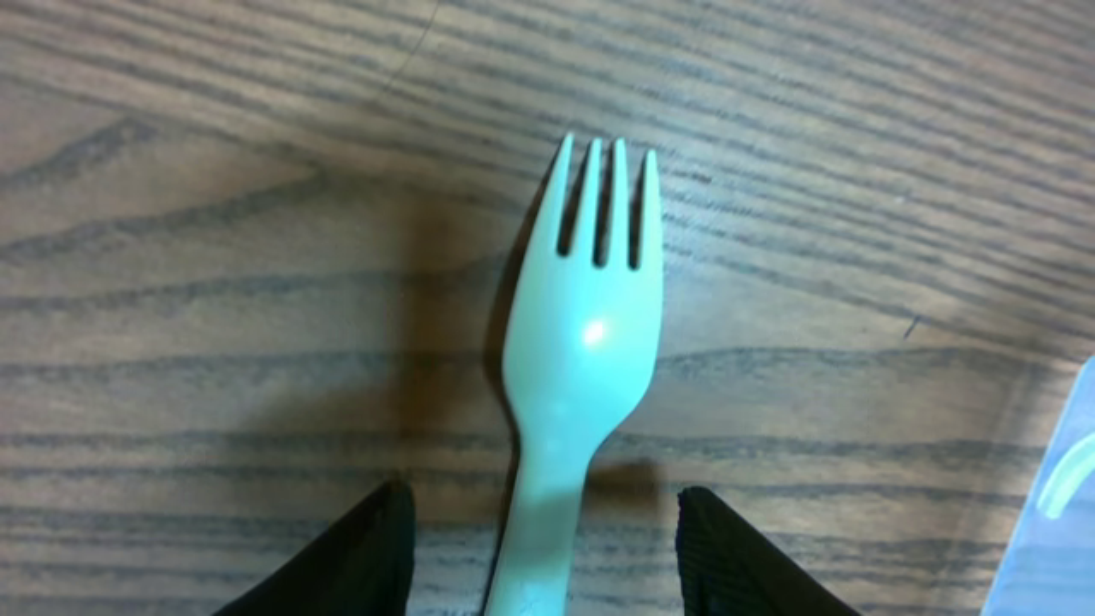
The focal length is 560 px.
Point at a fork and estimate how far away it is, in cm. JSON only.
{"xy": [579, 351], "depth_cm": 9.8}
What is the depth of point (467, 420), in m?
0.104
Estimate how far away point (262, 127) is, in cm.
9.7
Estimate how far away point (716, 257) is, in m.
0.106
